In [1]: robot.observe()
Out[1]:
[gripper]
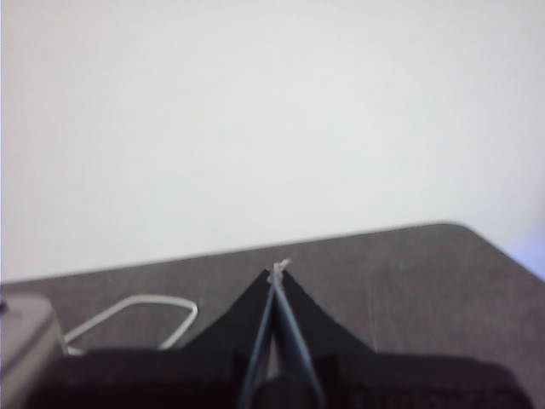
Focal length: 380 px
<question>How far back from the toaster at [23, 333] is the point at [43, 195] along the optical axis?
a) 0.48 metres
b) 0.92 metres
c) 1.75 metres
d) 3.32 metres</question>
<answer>a) 0.48 metres</answer>
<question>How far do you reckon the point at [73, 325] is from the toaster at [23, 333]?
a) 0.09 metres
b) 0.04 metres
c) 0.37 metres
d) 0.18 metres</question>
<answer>c) 0.37 metres</answer>
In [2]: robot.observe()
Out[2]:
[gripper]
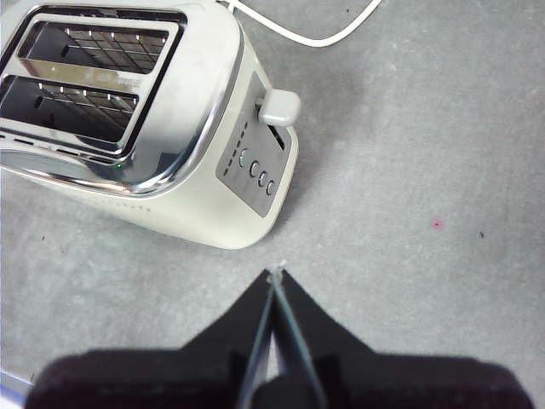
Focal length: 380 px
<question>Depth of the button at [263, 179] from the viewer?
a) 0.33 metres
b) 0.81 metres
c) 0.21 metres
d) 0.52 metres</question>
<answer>a) 0.33 metres</answer>
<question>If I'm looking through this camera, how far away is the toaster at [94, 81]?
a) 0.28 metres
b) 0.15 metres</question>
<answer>a) 0.28 metres</answer>
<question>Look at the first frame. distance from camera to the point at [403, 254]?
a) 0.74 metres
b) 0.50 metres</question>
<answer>a) 0.74 metres</answer>
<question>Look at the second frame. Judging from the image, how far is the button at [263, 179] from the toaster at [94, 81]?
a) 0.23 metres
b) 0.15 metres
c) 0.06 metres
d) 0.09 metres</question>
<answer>b) 0.15 metres</answer>
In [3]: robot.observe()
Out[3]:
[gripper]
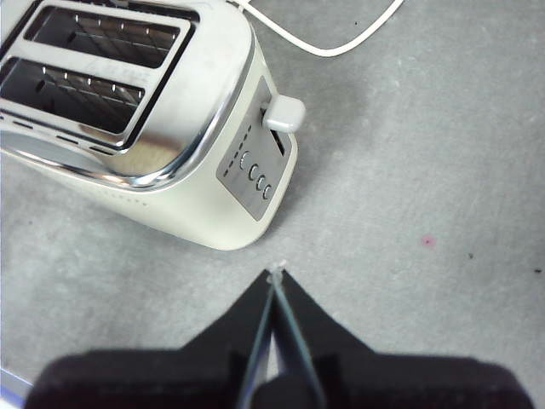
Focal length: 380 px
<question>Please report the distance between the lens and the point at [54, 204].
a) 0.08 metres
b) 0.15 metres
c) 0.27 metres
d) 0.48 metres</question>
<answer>d) 0.48 metres</answer>
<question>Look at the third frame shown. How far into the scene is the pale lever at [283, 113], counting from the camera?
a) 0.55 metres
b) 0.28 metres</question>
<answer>b) 0.28 metres</answer>
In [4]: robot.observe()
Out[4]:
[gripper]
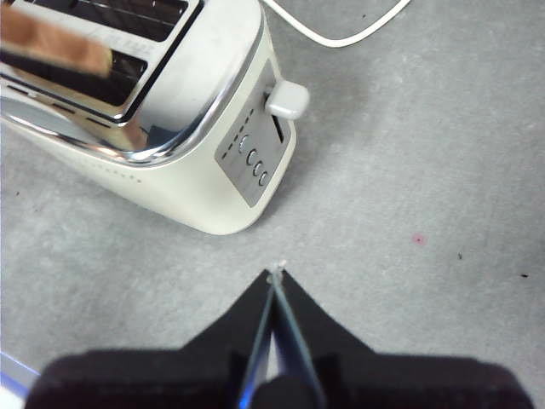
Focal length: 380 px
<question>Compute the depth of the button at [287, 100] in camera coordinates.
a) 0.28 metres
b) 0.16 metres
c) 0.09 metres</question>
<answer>a) 0.28 metres</answer>
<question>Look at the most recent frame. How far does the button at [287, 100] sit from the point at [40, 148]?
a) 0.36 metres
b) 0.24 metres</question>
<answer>a) 0.36 metres</answer>
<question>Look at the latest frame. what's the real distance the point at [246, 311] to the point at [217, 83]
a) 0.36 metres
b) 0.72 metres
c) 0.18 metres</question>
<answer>c) 0.18 metres</answer>
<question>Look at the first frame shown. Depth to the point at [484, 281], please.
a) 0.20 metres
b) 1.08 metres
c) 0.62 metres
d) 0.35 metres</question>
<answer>c) 0.62 metres</answer>
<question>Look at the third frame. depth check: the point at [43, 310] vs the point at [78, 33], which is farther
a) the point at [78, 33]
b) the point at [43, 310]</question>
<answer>b) the point at [43, 310]</answer>
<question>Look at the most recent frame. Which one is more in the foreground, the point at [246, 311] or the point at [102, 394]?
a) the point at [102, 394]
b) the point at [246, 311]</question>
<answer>a) the point at [102, 394]</answer>
